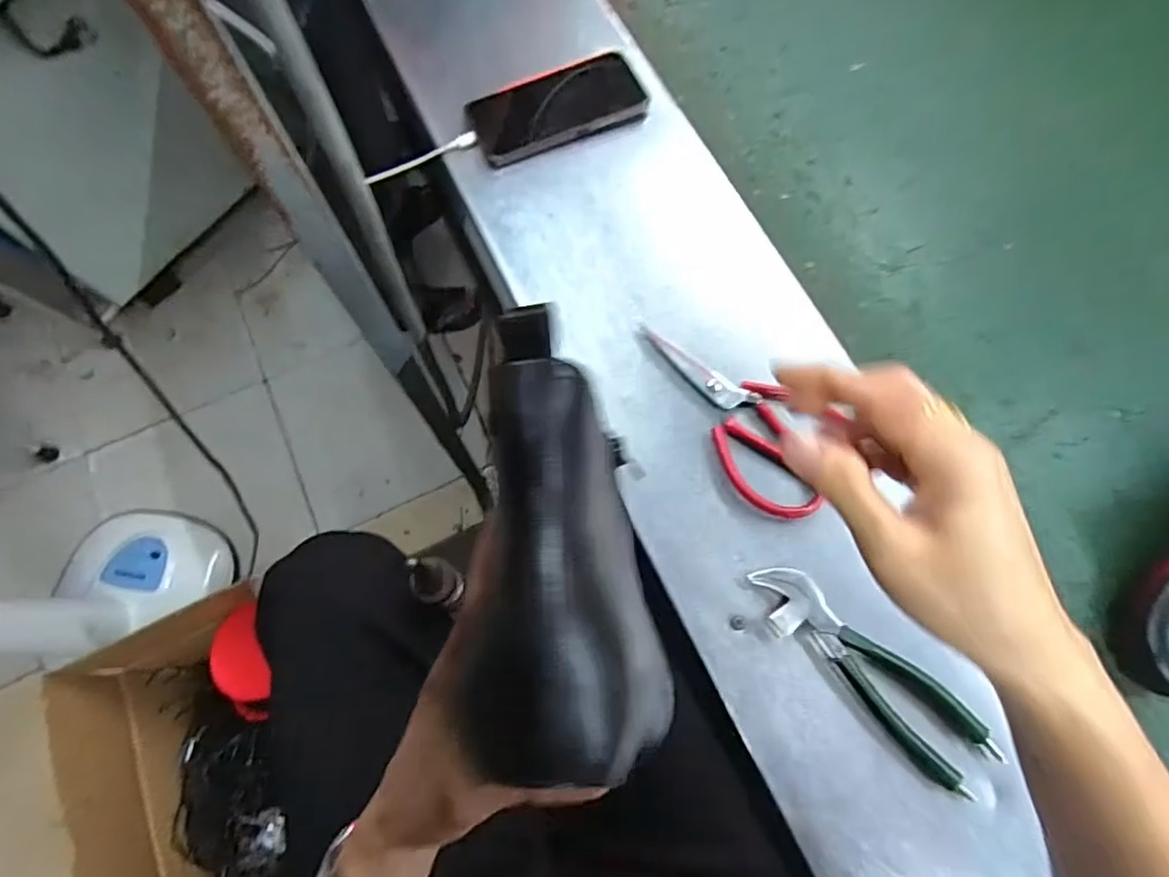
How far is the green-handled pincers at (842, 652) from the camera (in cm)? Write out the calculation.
Endpoints: (745, 579), (963, 778)
Actual size ~ 20.8 cm
Apparent size = sqrt((963 - 745)**2 + (778 - 579)**2) = 295 px
Focal length ~ 600 px
Depth = focal length * actual size / apparent size = 600 * 20.8 / 295 = 42.3 cm
